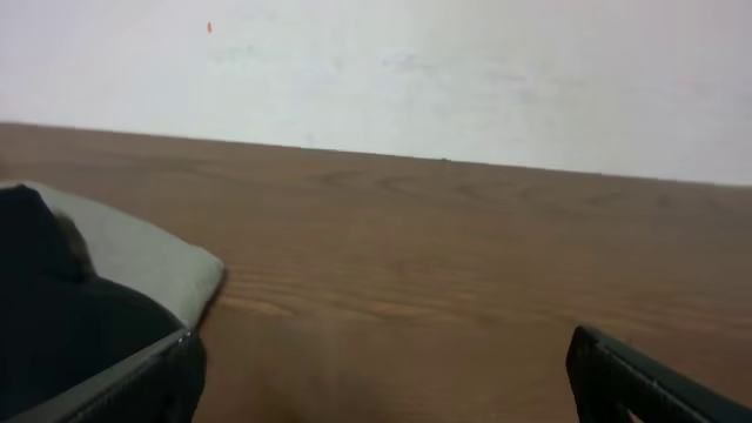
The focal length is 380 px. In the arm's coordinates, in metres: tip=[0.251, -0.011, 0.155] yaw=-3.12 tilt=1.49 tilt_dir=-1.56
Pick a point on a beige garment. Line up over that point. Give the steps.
Beige garment: pixel (147, 252)
Spot straight below the gripper: below the picture
Error right in the picture ~ -0.163 m
Error up in the picture ~ 0.168 m
Picture right, in the arm's axes = (cos(yaw), sin(yaw)) = (cos(-3.12), sin(-3.12)) = (-1.000, -0.022)
Picture up, in the arm's axes = (-sin(yaw), cos(yaw)) = (0.022, -1.000)
Move = error right * picture right + error up * picture up = -0.163 * (-1.000, -0.022) + 0.168 * (0.022, -1.000) = (0.167, -0.164) m
New position = tip + move = (0.251, -0.011) + (0.167, -0.164) = (0.418, -0.175) m
Distance to move = sqrt(0.167**2 + (-0.164)**2) = 0.234 m
Lined up before moving (within 0.02 m)? 0.234 >= 0.02, so no
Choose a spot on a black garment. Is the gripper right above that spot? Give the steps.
Black garment: pixel (53, 323)
Spot straight below the gripper: below the picture
Error right in the picture ~ -0.150 m
Error up in the picture ~ 0.065 m
Picture right, in the arm's axes = (cos(yaw), sin(yaw)) = (cos(-3.12), sin(-3.12)) = (-1.000, -0.022)
Picture up, in the arm's axes = (-sin(yaw), cos(yaw)) = (0.022, -1.000)
Move = error right * picture right + error up * picture up = -0.150 * (-1.000, -0.022) + 0.065 * (0.022, -1.000) = (0.151, -0.062) m
New position = tip + move = (0.251, -0.011) + (0.151, -0.062) = (0.402, -0.073) m
Distance to move = sqrt(0.151**2 + (-0.062)**2) = 0.163 m
Lined up (within 0.02 m)? 0.163 >= 0.02, so no
